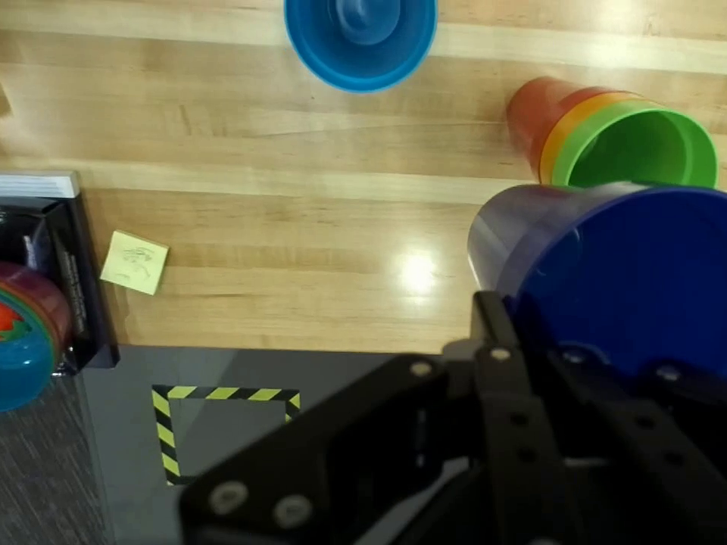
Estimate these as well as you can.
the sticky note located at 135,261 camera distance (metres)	0.553
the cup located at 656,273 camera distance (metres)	0.205
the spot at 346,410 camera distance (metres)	0.107
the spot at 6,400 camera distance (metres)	0.492
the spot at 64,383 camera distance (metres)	1.855
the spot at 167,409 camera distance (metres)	1.899
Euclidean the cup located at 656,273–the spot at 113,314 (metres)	0.536
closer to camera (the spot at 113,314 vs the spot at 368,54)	spot at 368,54
